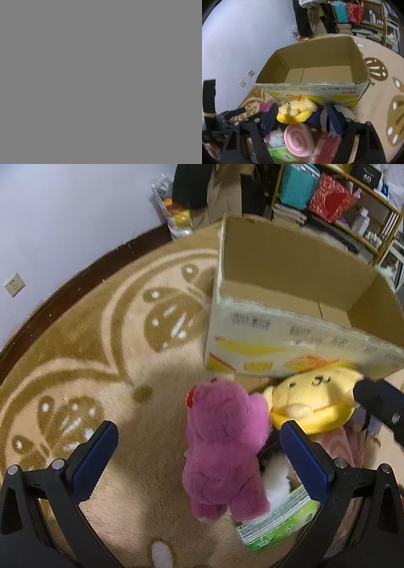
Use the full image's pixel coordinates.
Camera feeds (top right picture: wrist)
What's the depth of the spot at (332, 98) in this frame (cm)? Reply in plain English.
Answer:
The estimated depth of the spot at (332, 98) from the camera is 14.1 cm.
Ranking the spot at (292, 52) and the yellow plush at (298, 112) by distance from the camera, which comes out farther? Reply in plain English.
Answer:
Of the spot at (292, 52) and the yellow plush at (298, 112), the one sitting further away is the spot at (292, 52).
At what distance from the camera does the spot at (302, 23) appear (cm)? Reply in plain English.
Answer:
The spot at (302, 23) sits 79.3 cm from the camera.
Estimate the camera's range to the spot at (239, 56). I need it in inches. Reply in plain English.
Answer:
The z-distance from the camera to the spot at (239, 56) is 28.2 in.
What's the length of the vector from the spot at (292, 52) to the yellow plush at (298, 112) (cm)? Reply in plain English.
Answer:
Measured point to point, the spot at (292, 52) and the yellow plush at (298, 112) are 19.1 cm apart.
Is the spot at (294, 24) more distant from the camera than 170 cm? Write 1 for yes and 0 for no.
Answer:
0
